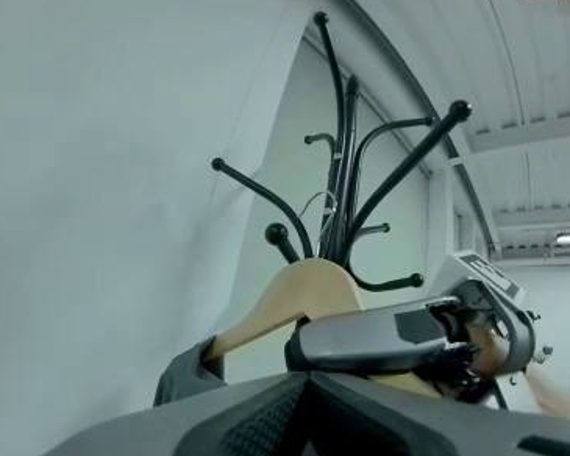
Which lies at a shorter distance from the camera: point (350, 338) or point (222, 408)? point (222, 408)
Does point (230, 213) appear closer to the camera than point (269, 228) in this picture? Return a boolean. false
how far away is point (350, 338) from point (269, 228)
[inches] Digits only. 5.3
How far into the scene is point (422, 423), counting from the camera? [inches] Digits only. 1.9
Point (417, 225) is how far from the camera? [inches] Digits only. 63.9
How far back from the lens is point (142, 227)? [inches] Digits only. 16.3
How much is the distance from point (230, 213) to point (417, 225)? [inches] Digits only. 61.5
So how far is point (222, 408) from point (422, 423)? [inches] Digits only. 2.6
